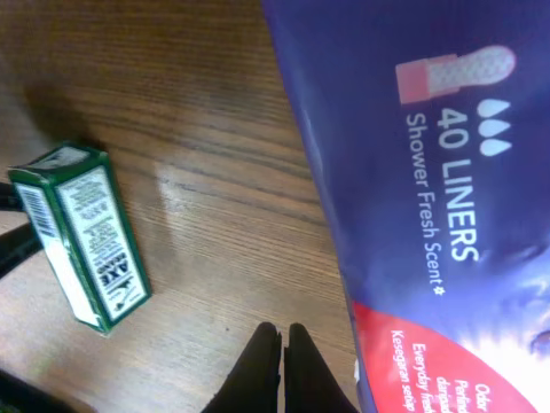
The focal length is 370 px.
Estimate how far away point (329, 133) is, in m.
0.074
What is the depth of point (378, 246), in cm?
7.8
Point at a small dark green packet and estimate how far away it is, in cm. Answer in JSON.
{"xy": [65, 185], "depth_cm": 16.3}
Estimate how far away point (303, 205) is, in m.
0.148
